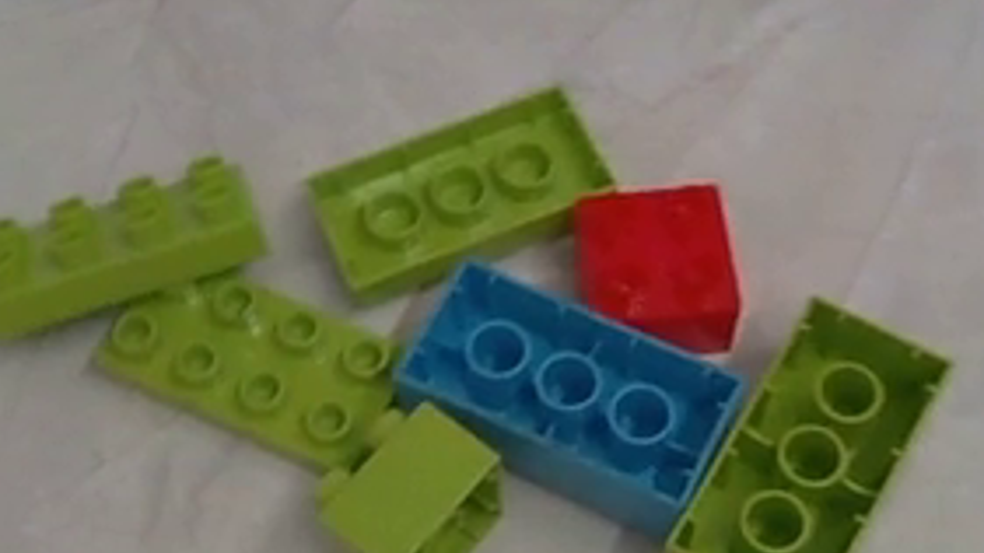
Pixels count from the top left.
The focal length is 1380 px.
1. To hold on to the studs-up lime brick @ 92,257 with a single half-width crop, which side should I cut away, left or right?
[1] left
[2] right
[2] right
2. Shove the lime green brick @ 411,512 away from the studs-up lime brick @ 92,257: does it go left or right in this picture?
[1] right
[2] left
[1] right
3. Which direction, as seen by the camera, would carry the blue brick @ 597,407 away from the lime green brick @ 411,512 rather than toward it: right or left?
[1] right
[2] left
[1] right
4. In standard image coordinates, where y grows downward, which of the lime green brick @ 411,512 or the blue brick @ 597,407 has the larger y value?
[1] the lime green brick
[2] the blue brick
[1] the lime green brick
